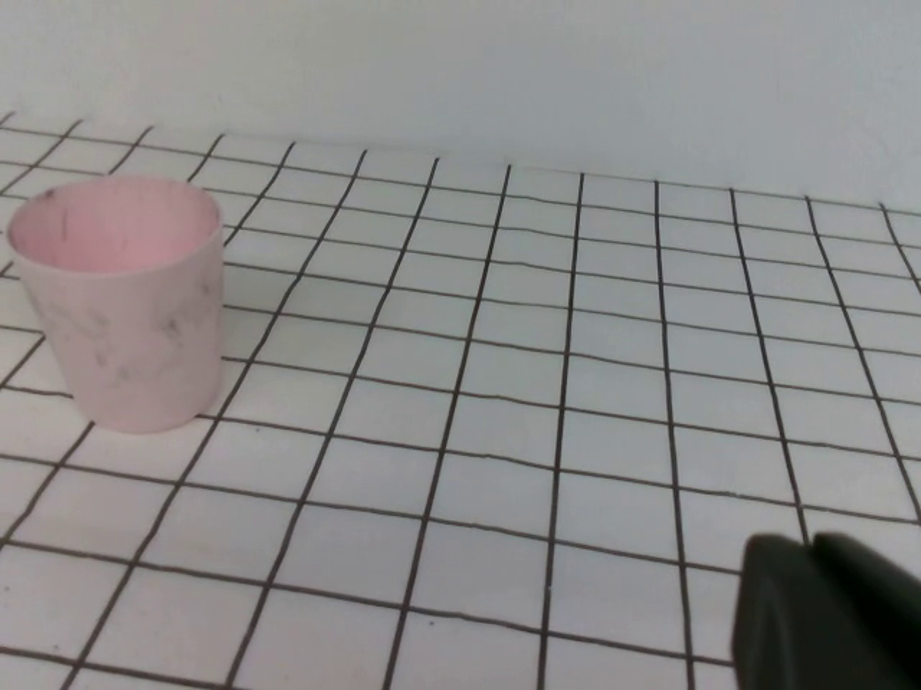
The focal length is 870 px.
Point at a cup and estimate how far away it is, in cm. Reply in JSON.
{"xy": [124, 302], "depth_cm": 30.4}
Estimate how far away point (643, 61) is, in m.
0.520
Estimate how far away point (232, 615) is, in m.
0.292
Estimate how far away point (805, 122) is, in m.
0.535
